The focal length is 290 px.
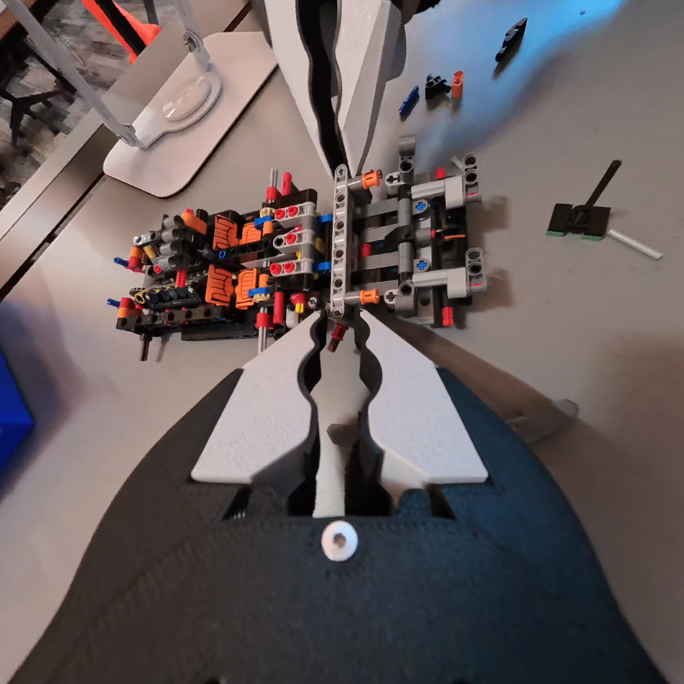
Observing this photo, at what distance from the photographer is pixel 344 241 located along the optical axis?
148mm

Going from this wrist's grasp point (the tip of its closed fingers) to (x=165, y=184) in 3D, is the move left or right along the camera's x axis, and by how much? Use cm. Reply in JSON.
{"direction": "left", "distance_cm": 17.6}

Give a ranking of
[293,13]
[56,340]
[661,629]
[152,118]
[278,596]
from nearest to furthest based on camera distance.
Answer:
[278,596] < [661,629] < [293,13] < [56,340] < [152,118]

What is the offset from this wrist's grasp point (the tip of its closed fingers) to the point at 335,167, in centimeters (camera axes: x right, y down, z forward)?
(-0.4, -8.2, 0.9)

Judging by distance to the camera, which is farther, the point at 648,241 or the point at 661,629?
the point at 648,241

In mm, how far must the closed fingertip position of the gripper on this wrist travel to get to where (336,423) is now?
62

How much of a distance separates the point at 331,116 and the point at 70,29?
541.0 centimetres

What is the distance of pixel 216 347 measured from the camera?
206mm

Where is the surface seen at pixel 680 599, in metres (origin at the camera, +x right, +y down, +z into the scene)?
(0.120, 0.091, 0.102)

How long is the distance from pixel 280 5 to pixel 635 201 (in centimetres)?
19.8

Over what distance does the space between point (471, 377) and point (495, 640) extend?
11.9 centimetres

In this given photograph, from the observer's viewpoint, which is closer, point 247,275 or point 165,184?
point 247,275

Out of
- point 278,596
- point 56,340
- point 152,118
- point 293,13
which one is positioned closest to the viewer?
point 278,596

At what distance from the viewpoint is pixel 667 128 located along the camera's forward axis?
155 mm

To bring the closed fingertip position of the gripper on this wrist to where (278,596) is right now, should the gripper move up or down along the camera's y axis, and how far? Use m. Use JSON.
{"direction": "down", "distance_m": 0.054}

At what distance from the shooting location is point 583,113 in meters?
0.174

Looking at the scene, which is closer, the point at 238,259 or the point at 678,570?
the point at 678,570

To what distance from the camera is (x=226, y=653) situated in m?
0.038

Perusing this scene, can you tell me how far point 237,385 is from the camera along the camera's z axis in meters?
0.088

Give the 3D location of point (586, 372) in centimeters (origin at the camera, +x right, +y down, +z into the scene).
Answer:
(11.3, 1.4, 13.2)

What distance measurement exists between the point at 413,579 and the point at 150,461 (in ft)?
0.197

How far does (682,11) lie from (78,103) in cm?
397.5

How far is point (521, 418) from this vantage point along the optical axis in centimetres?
12.9

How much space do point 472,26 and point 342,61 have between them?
0.626 feet

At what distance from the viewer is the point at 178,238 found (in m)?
0.165

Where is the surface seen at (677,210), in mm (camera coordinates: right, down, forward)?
(165, -65, 142)

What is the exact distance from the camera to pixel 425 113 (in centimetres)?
21.4
